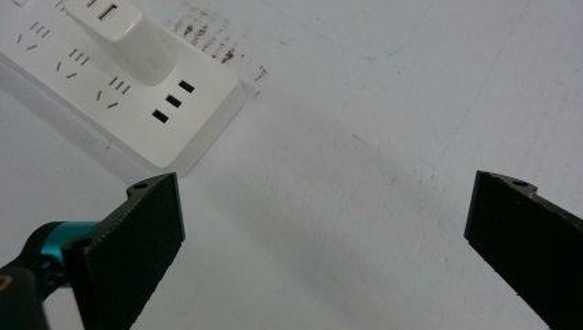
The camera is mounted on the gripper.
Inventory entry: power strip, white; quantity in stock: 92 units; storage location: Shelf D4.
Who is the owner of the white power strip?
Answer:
The photo does not show who owns the power strip, so this cannot be determined.
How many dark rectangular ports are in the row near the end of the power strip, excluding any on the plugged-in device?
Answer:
Three ports
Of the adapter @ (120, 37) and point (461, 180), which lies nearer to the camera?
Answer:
the adapter @ (120, 37)
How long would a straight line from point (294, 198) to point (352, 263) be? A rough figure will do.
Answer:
~60 mm
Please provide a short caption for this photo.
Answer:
A white power strip with a device plugged into it rests on a pale, marked surface in front of an open black gripper.
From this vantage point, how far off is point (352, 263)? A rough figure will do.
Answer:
~204 mm
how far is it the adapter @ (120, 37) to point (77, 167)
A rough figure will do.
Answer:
~113 mm
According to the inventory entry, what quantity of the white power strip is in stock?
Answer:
The inventory entry lists 92 units in stock.
